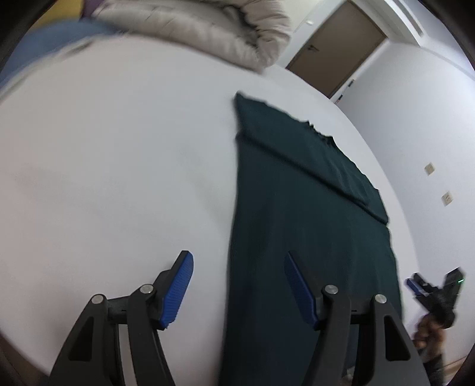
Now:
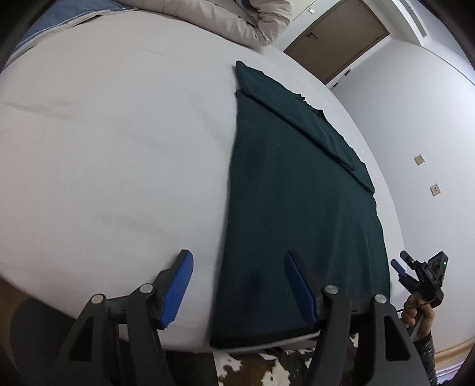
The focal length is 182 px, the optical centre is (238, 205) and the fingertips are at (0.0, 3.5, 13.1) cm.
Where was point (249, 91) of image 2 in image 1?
[251, 133]
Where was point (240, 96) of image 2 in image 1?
[242, 142]
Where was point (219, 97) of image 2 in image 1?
[217, 144]
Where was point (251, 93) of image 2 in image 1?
[254, 135]
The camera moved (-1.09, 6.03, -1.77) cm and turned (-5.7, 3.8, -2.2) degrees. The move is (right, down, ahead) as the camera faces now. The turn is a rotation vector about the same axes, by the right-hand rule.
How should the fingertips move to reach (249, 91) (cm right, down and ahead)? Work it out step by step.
Same point in image 1: (251, 133)
Lens distortion: too large to triangulate
Depth by eye ≈ 25.7 cm
Right of the camera ≈ 1.8 cm
Down from the camera ≈ -18.7 cm
From the fingertips = (right, down, depth) - fingertips = (1.8, -18.7, 25.7) - (0.0, 3.5, 13.1) = (1.8, -22.2, 12.6) cm
Would closing now pinch that exact spot? no
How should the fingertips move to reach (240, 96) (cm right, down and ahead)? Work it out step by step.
Same point in image 1: (242, 142)
Lens distortion: too large to triangulate
Depth by eye ≈ 25.0 cm
Right of the camera ≈ 0.4 cm
Down from the camera ≈ -17.0 cm
From the fingertips = (right, down, depth) - fingertips = (0.4, -17.0, 25.0) - (0.0, 3.5, 13.1) = (0.4, -20.5, 11.9) cm
Would closing now pinch that exact spot? no
